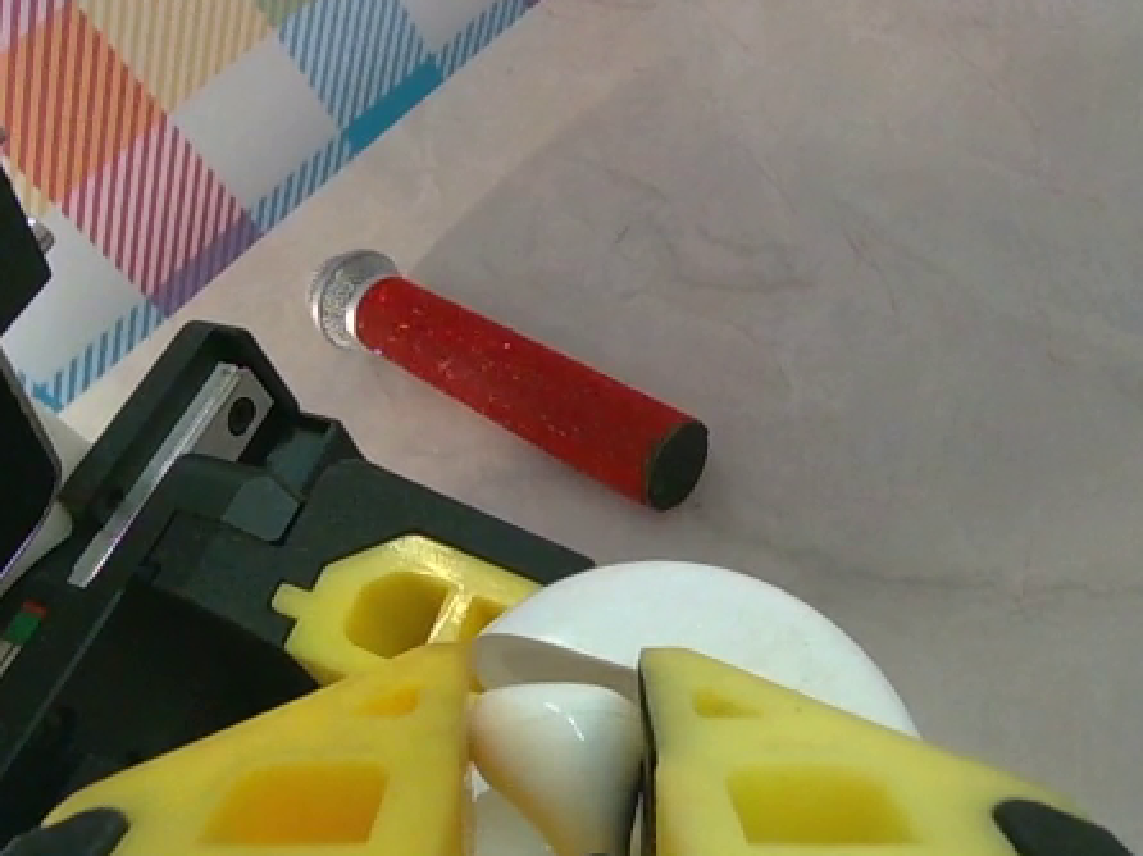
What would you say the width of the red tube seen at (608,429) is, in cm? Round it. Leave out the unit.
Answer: 4
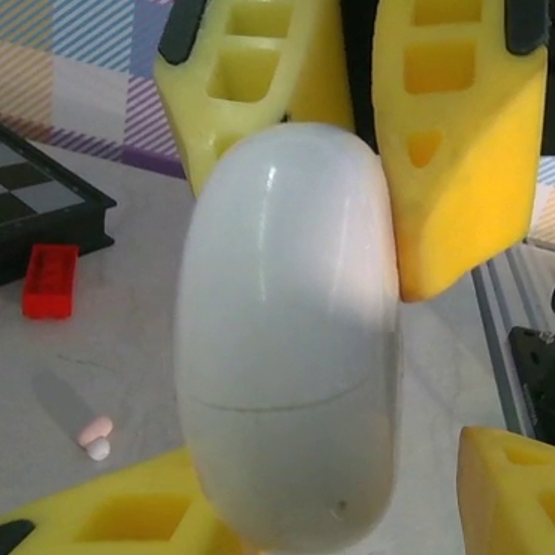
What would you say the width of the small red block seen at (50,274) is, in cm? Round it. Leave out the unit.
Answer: 3
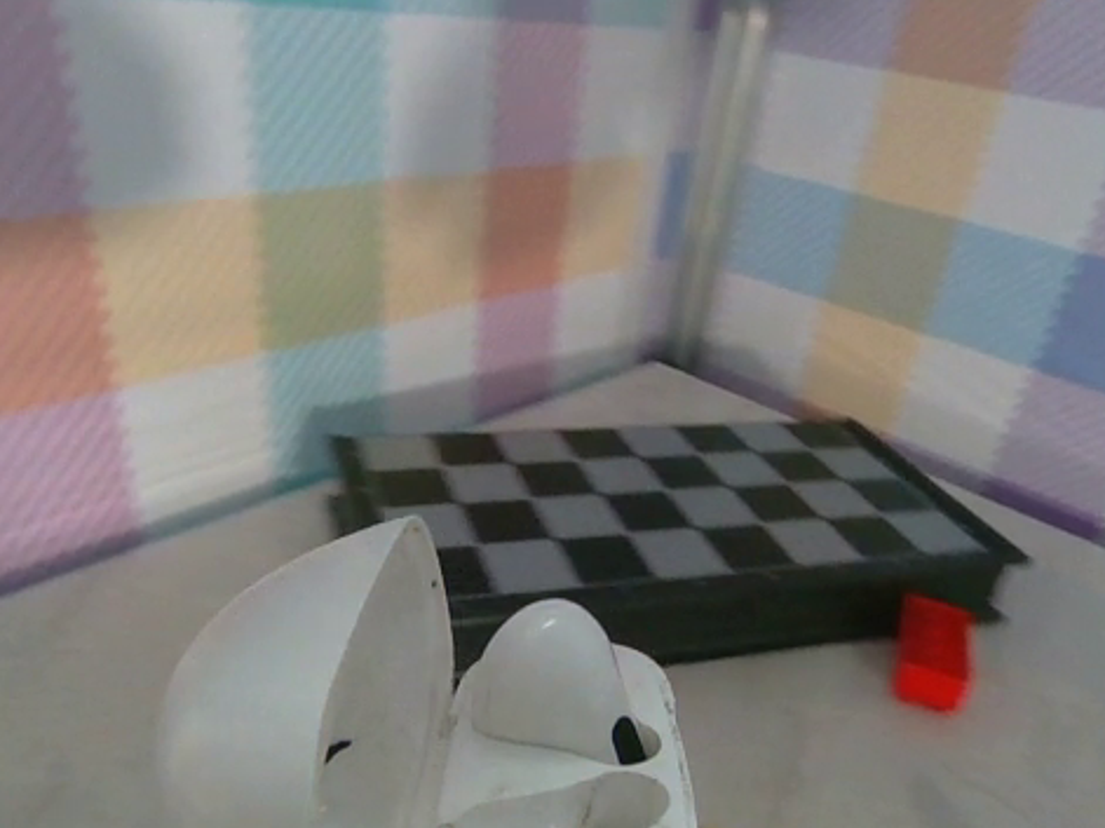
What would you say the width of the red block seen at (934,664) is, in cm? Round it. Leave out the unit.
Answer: 4
